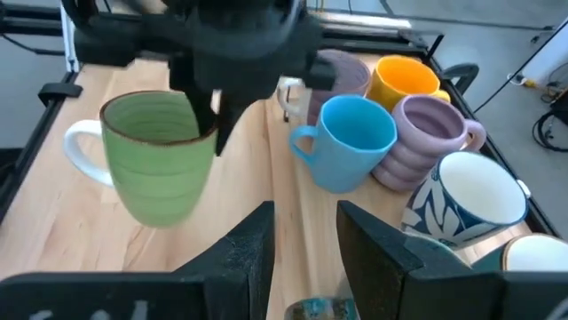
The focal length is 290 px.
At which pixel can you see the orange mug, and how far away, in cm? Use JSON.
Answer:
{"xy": [404, 79], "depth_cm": 41.3}

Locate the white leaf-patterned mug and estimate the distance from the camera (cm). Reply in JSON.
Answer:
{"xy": [474, 196], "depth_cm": 26.9}

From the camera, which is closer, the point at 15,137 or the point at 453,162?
the point at 453,162

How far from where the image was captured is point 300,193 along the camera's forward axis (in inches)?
14.73

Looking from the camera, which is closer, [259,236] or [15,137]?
[259,236]

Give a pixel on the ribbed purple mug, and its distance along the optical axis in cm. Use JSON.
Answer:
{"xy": [429, 138], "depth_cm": 30.8}

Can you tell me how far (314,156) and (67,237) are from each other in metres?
0.312

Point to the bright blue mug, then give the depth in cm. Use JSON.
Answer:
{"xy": [356, 140], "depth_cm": 36.5}

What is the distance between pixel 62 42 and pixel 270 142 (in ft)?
1.548

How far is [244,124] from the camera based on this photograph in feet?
1.613

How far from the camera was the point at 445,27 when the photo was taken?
263.4 cm

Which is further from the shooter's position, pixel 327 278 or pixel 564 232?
pixel 564 232

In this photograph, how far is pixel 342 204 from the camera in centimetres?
10.2

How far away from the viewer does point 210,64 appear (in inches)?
6.28

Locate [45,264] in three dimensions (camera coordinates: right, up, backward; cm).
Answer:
(-26.6, -11.6, -32.1)

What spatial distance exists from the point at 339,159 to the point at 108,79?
451 millimetres

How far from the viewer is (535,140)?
1.798 meters

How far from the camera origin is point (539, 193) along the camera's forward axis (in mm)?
1529

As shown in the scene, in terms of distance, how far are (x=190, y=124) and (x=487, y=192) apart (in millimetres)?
287

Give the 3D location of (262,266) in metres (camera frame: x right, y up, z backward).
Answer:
(-0.005, -0.028, -0.076)

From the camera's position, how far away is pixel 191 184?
0.783 ft
